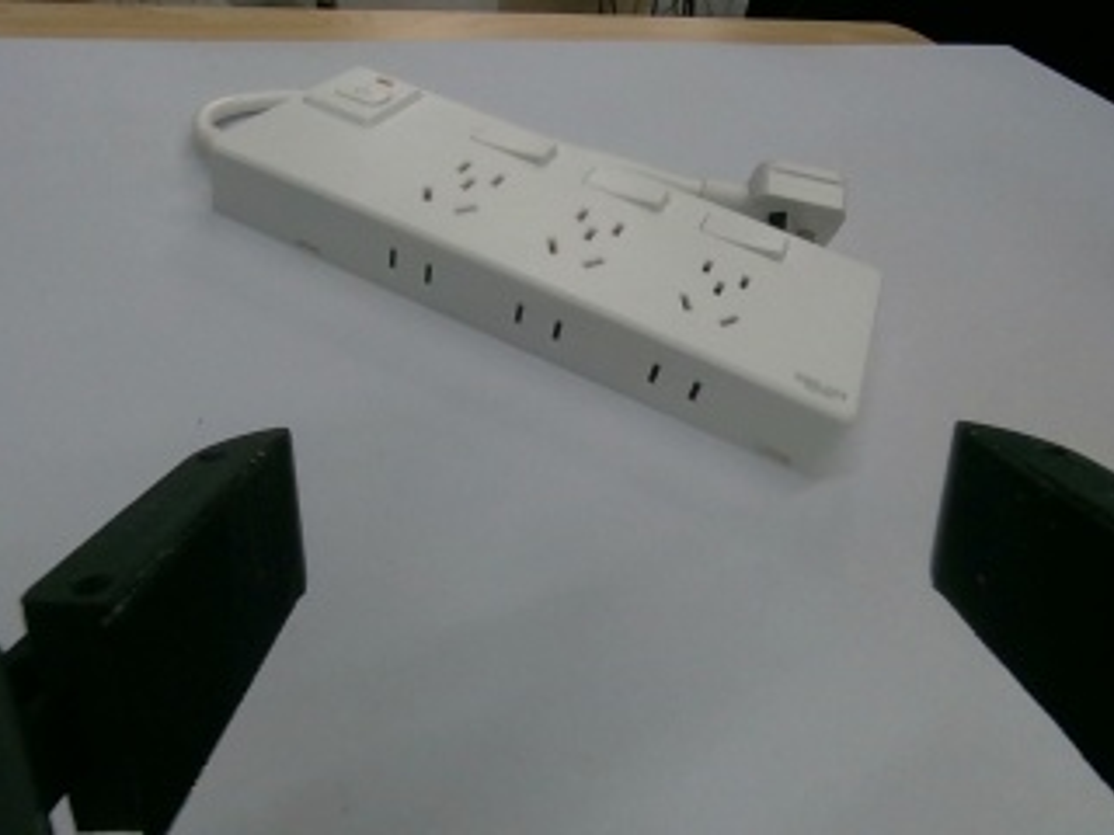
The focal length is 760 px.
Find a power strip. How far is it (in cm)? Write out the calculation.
Location: (649, 273)
Edge pixels: (213, 181), (872, 329)
Size in pixels = √((872 - 213)² + (329 - 181)²) = 675 px
Actual size ≈ 21.5 cm
Distance from the camera = focal length × actual size / size in pixels = 760 × 21.5 / 675 = 24.2 cm
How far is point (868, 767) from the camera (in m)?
0.161
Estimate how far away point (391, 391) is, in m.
0.212
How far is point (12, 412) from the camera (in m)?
0.185
